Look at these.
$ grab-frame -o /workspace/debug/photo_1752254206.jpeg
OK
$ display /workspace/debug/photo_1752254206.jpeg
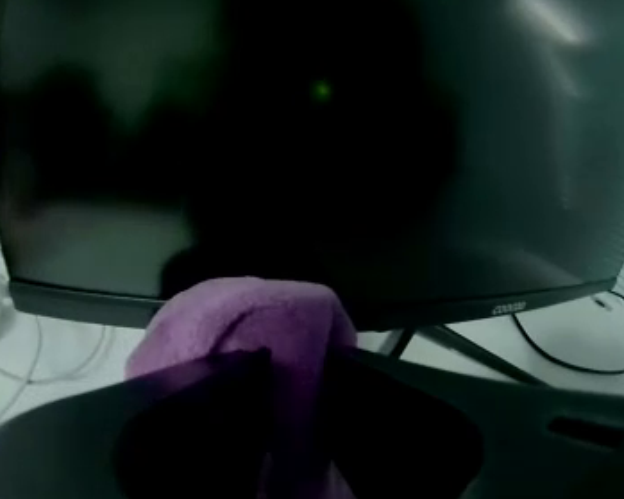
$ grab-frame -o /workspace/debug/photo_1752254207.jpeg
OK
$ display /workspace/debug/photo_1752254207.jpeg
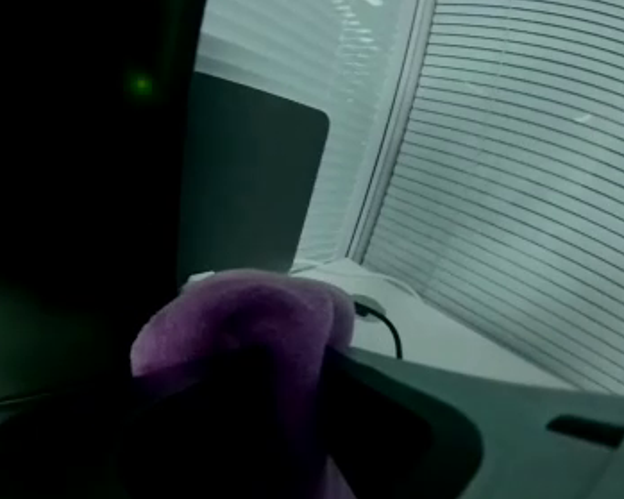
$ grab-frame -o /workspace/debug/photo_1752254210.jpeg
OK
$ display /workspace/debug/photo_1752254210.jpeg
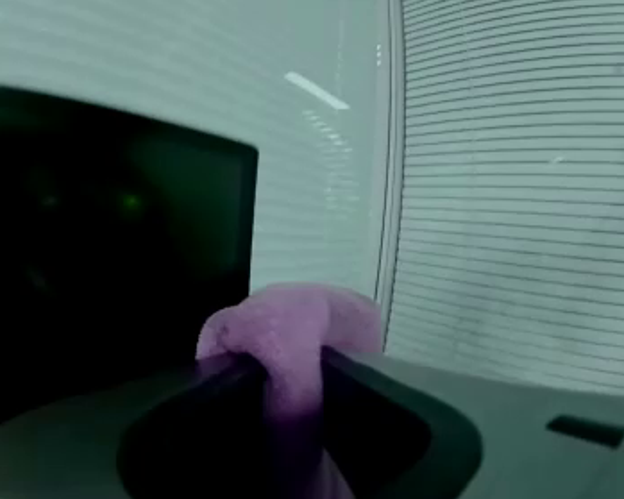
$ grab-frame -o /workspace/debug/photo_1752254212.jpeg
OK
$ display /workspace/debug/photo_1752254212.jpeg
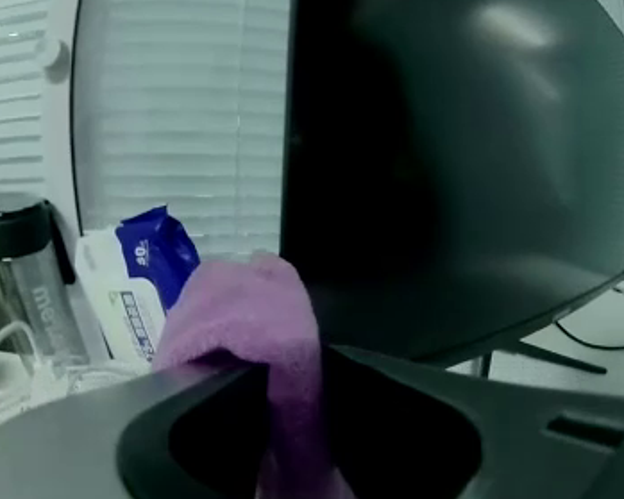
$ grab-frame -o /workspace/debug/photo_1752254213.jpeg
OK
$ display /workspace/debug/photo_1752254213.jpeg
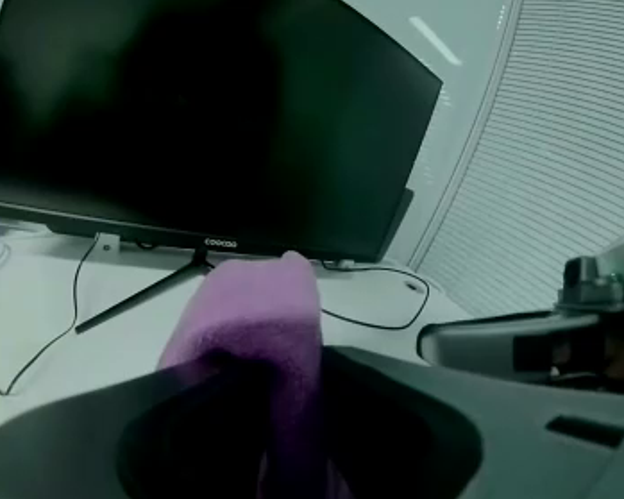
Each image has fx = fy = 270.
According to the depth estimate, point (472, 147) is 826 millimetres from the camera.
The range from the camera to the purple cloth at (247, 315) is 88 millimetres.
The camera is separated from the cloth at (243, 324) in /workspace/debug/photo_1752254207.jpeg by 93 millimetres.
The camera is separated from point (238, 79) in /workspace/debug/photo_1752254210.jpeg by 282 millimetres.
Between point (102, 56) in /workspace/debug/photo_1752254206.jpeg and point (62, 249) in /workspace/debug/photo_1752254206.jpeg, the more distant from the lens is point (62, 249) in /workspace/debug/photo_1752254206.jpeg.
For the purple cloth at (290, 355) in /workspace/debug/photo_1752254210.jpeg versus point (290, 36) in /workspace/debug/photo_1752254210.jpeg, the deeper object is point (290, 36) in /workspace/debug/photo_1752254210.jpeg.
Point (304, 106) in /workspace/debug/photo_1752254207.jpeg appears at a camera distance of 280 millimetres.
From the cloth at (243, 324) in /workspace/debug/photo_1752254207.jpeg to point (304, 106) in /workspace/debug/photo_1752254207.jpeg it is 267 millimetres.
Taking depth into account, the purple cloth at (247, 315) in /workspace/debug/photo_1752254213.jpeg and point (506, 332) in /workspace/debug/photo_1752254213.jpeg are 124 millimetres apart.
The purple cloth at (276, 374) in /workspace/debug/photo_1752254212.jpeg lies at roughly 87 millimetres from the camera.
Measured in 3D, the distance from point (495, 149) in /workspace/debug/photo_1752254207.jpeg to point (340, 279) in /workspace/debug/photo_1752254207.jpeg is 363 millimetres.
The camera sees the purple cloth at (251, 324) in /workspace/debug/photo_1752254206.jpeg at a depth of 92 millimetres.
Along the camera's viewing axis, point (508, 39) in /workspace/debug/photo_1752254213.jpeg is 679 millimetres out.
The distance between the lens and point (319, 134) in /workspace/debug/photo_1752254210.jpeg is 406 millimetres.
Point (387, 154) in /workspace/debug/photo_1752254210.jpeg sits 564 millimetres from the camera.
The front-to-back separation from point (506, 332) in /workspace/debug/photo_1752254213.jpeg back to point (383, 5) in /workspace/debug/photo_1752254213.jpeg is 335 millimetres.
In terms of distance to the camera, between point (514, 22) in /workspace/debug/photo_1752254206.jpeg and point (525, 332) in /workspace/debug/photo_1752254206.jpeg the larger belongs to point (525, 332) in /workspace/debug/photo_1752254206.jpeg.
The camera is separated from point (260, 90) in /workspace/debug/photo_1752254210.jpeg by 308 millimetres.
